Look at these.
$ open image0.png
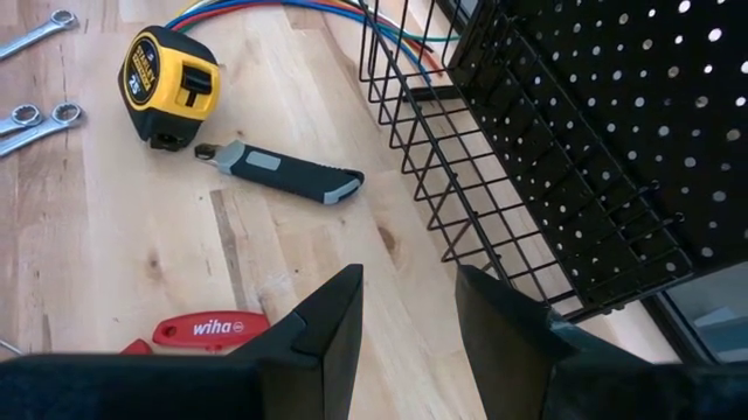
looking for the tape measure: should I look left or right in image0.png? Left
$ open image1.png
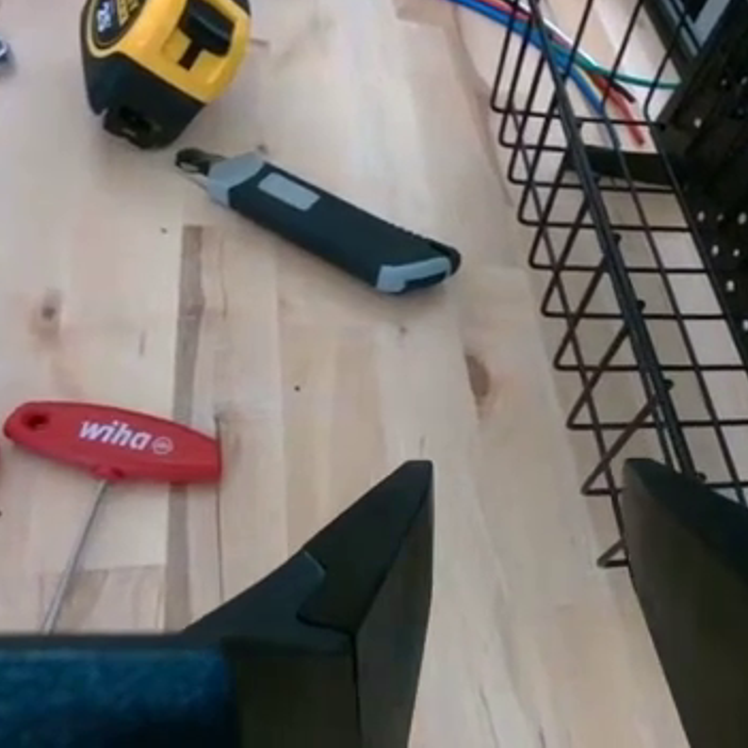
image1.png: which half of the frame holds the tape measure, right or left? Left
